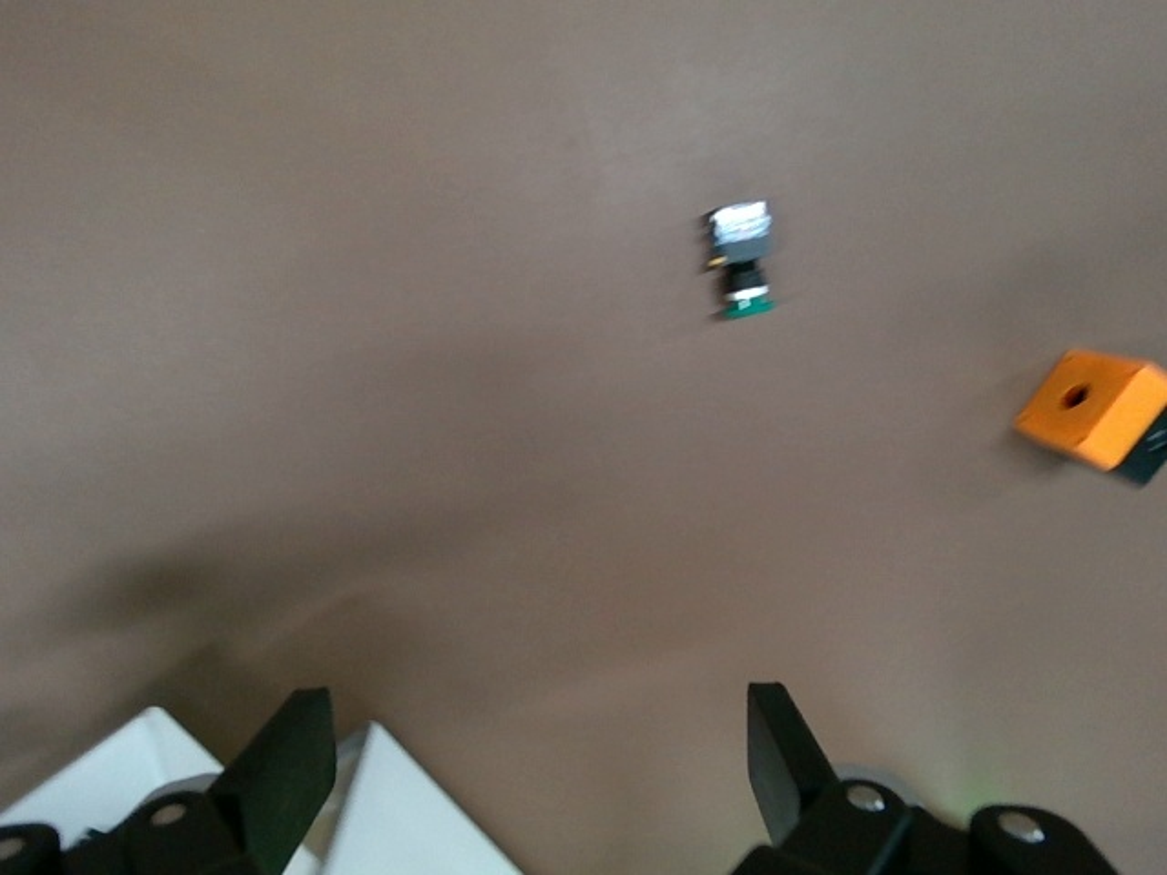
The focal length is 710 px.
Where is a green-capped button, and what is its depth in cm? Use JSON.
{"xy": [739, 265], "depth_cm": 50.8}
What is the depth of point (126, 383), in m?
0.520
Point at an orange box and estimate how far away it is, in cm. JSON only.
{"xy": [1093, 407], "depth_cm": 51.1}
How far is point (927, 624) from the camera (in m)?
0.620
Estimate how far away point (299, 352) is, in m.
0.524
